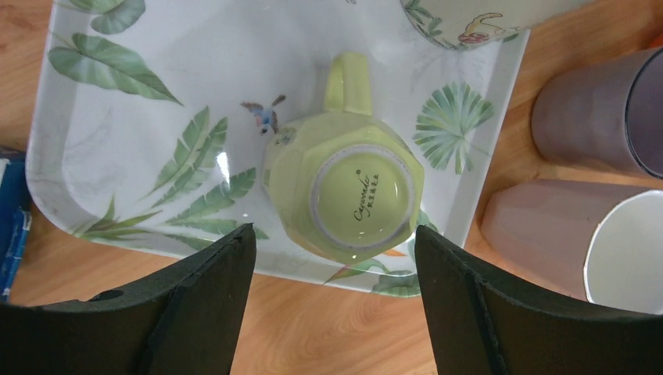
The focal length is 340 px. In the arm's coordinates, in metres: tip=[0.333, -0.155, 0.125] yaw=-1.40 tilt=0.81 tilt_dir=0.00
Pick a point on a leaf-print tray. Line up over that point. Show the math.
Leaf-print tray: pixel (178, 78)
Where the gripper would land: (334, 230)
Offset right in the picture ≈ -0.089 m
Offset up in the picture ≈ 0.083 m
Picture right, in the arm's axes = (cos(yaw), sin(yaw)) = (cos(-1.40), sin(-1.40)) = (0.170, -0.985)
Picture up, in the arm's axes = (-sin(yaw), cos(yaw)) = (0.985, 0.170)
Move = offset right × picture right + offset up × picture up = -0.089 × (0.170, -0.985) + 0.083 × (0.985, 0.170) = (0.067, 0.102) m
Goal = tip + move = (0.333, -0.155) + (0.067, 0.102) = (0.400, -0.053) m
Length of the move = √(0.067² + 0.102²) = 0.122 m
Already lined up (within 0.02 m)? 0.122 ≥ 0.02, so no
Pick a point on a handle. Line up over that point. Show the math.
Handle: pixel (349, 85)
Where the gripper would land: (334, 230)
Offset right in the picture ≈ 0.013 m
Offset up in the picture ≈ 0.070 m
Picture right, in the arm's axes = (cos(yaw), sin(yaw)) = (cos(-1.40), sin(-1.40)) = (0.170, -0.985)
Picture up, in the arm's axes = (-sin(yaw), cos(yaw)) = (0.985, 0.170)
Move = offset right × picture right + offset up × picture up = 0.013 × (0.170, -0.985) + 0.070 × (0.985, 0.170) = (0.071, -0.001) m
Goal = tip + move = (0.333, -0.155) + (0.071, -0.001) = (0.404, -0.156) m
Length of the move = √(0.071² + (-0.001)²) = 0.071 m
Already lined up (within 0.02 m)? 0.071 ≥ 0.02, so no
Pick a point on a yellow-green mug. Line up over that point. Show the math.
Yellow-green mug: pixel (344, 169)
Where the gripper would land: (334, 230)
Offset right in the picture ≈ 0.003 m
Offset up in the picture ≈ 0.027 m
Picture right, in the arm's axes = (cos(yaw), sin(yaw)) = (cos(-1.40), sin(-1.40)) = (0.170, -0.985)
Picture up, in the arm's axes = (-sin(yaw), cos(yaw)) = (0.985, 0.170)
Move = offset right × picture right + offset up × picture up = 0.003 × (0.170, -0.985) + 0.027 × (0.985, 0.170) = (0.027, 0.002) m
Goal = tip + move = (0.333, -0.155) + (0.027, 0.002) = (0.360, -0.153) m
Length of the move = √(0.027² + 0.002²) = 0.027 m
Already lined up (within 0.02 m)? 0.027 ≥ 0.02, so no
